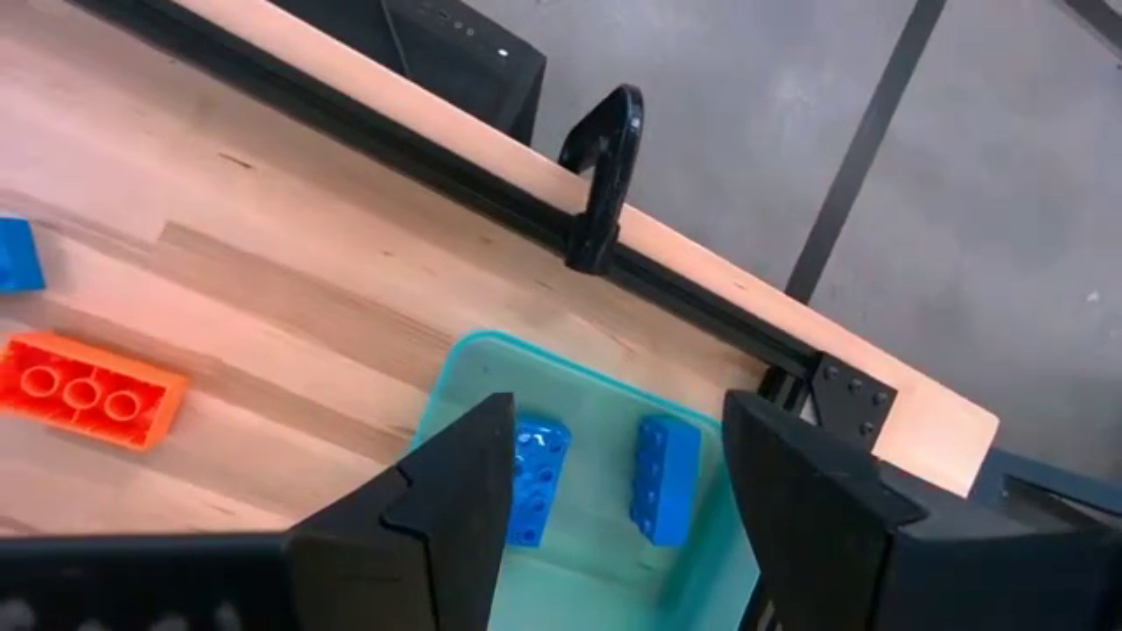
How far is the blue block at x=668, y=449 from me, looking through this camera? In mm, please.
311 millimetres
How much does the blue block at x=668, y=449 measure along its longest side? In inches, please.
2.7 inches
